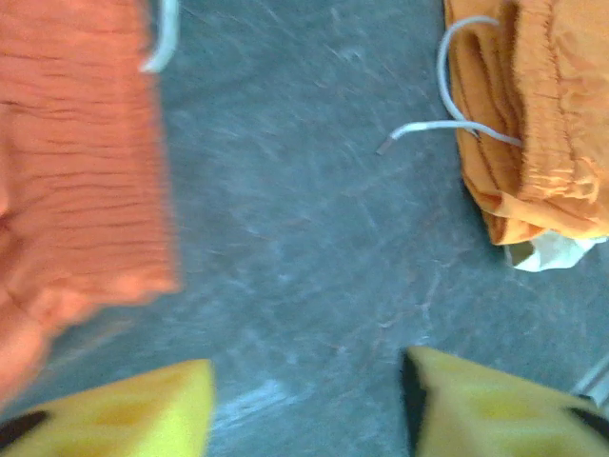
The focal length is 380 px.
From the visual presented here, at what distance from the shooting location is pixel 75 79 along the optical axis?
6.31 inches

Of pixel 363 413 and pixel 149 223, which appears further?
pixel 363 413

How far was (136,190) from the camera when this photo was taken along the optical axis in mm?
166

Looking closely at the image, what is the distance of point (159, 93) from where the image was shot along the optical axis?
0.19 metres

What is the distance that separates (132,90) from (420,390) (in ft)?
0.56

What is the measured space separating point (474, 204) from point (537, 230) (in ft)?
0.17

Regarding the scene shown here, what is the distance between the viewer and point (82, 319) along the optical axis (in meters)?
0.16

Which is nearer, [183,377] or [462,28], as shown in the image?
[183,377]

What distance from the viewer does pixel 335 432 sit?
21.7 cm

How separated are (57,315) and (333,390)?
15.0cm

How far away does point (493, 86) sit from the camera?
30.9 centimetres

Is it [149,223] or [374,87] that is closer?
[149,223]

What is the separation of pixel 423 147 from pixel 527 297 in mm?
184

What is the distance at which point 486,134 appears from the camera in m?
0.31

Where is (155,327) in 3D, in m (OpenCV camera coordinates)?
(-0.066, 0.045, 0.172)

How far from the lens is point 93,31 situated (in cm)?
16.6

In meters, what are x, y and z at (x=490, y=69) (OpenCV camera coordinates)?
(0.158, -0.132, 0.307)

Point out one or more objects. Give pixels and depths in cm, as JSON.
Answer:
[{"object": "white drawstring", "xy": [442, 71], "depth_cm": 31.6}, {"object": "loose orange shorts", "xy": [76, 172], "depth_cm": 15.4}]
